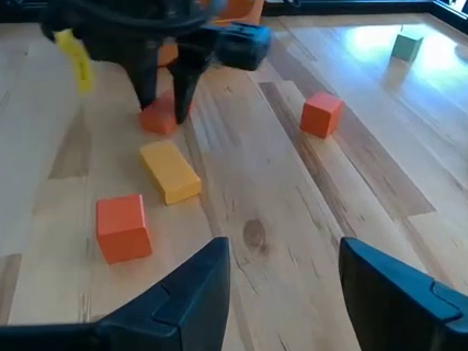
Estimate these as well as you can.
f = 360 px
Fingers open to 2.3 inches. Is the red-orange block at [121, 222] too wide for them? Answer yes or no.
no
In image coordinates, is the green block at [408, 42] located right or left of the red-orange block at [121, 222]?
right
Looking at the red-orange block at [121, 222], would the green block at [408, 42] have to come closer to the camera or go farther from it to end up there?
closer
